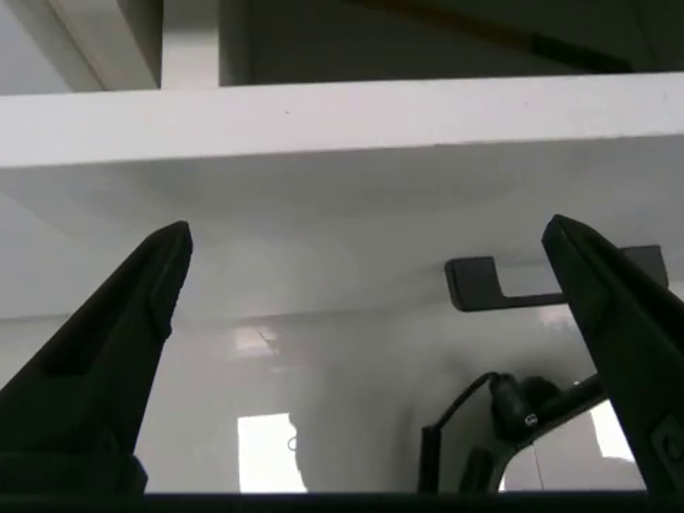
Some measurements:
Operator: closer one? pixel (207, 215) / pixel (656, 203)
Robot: Pixel (207, 215) is closer to the camera.
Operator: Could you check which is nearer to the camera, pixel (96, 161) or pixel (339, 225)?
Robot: That would be pixel (96, 161).
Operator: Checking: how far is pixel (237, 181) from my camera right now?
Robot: Pixel (237, 181) sits about 11.9cm away.
